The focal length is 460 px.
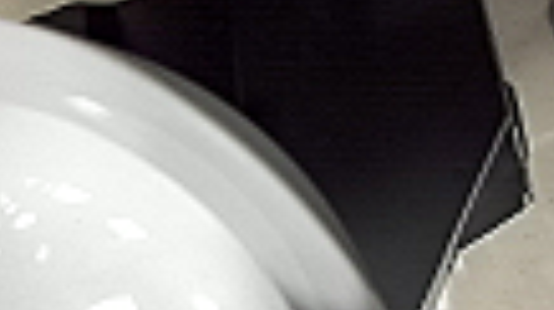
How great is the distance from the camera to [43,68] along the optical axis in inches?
4.93

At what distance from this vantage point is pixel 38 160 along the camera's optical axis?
159mm

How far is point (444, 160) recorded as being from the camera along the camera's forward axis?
0.380 meters

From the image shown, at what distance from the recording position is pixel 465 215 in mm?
368

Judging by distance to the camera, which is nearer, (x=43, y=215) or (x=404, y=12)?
(x=43, y=215)

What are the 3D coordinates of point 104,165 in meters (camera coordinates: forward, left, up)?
(0.159, 0.061, -0.004)

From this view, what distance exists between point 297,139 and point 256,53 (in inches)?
3.85

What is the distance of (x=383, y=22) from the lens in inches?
16.47

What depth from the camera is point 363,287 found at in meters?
0.123

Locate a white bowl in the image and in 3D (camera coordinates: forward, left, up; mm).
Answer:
[48, 236], at (165, 84, -30)

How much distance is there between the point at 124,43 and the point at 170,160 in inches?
18.79

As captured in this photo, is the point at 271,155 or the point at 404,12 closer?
the point at 271,155

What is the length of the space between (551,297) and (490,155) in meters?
0.373

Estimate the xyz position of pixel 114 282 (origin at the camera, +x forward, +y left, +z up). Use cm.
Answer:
(16.6, 6.0, -4.7)

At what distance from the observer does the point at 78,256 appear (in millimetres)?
166

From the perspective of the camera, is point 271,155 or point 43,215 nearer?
point 271,155

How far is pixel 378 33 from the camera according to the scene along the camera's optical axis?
41.8 cm

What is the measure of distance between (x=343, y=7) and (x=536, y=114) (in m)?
0.360
